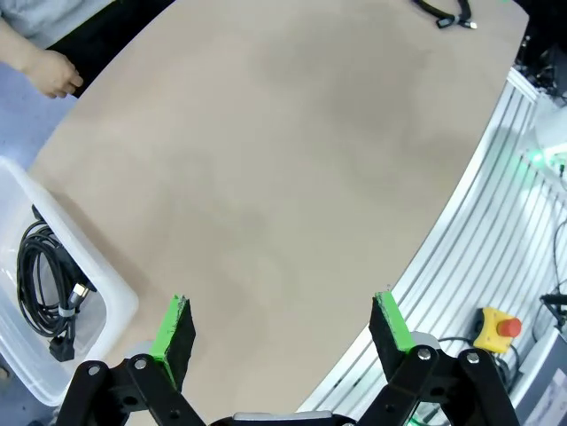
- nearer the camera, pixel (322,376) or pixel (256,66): pixel (322,376)
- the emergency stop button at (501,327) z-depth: 47.7 centimetres
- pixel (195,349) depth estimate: 40.7 centimetres
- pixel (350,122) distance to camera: 45.4 centimetres
